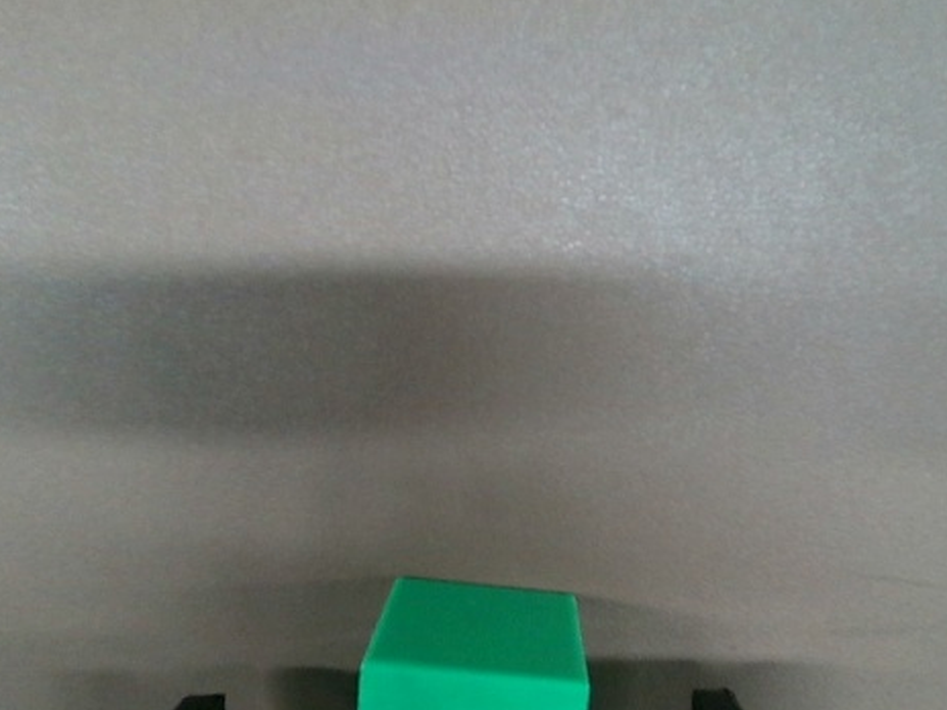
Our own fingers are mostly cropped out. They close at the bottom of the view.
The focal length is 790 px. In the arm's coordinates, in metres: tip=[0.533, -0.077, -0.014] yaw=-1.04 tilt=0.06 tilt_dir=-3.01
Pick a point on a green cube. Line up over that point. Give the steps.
Green cube: pixel (474, 686)
Going straight down, the gripper lands at: (461, 706)
Gap right in the image ≈ 0.005 m
Gap up in the image ≈ 0.026 m
Image right, in the arm's axes = (cos(yaw), sin(yaw)) = (cos(-1.04), sin(-1.04)) = (0.506, -0.862)
Image up, in the arm's axes = (-sin(yaw), cos(yaw)) = (0.862, 0.506)
Move = gap right × image right + gap up × image up = 0.005 × (0.506, -0.862) + 0.026 × (0.862, 0.506) = (0.025, 0.009) m
Target = tip + move = (0.533, -0.077) + (0.025, 0.009) = (0.558, -0.068) m
Length of the move = √(0.025² + 0.009²) = 0.027 m
Lined up before the move (within 0.02 m)? 0.027 ≥ 0.02, so no
